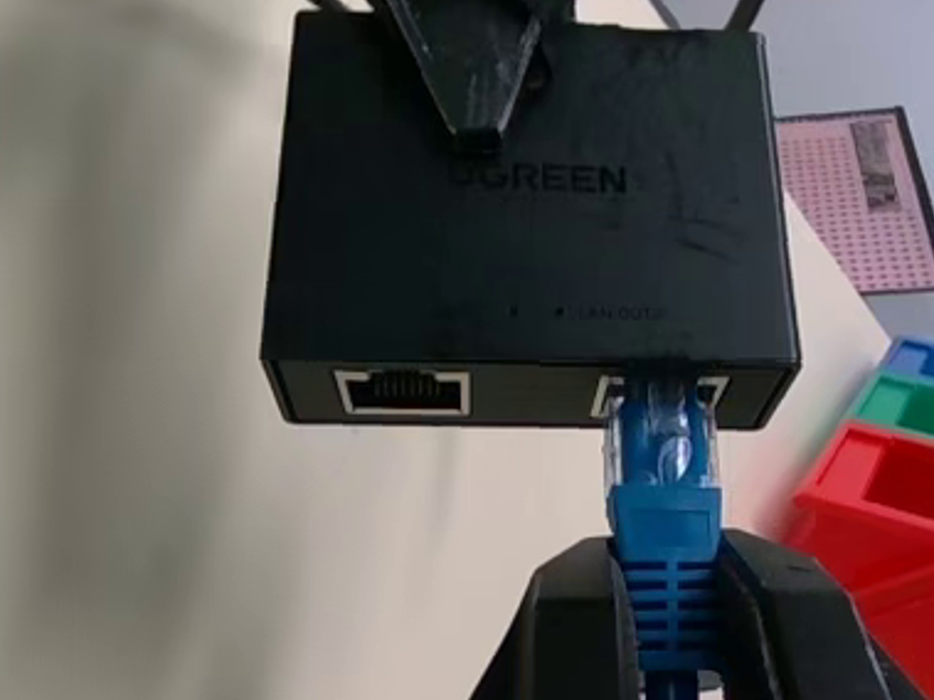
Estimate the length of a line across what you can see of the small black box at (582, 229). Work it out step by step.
Physical size ≈ 6.0 cm
Edge pixels: (278, 216), (785, 239)
Apparent size = √((785 − 278)² + (239 − 216)²) = 508 px
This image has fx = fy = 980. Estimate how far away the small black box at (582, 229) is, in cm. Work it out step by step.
Distance from the camera = focal length × physical size / apparent size = 980 × 6.0 / 508 = 11.6 cm
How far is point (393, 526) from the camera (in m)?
0.255
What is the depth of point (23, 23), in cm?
21.5
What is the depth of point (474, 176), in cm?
11.5
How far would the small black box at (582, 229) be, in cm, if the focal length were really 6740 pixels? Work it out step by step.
Distance from the camera = focal length × physical size / apparent size = 6740 × 6.0 / 508 = 79.6 cm
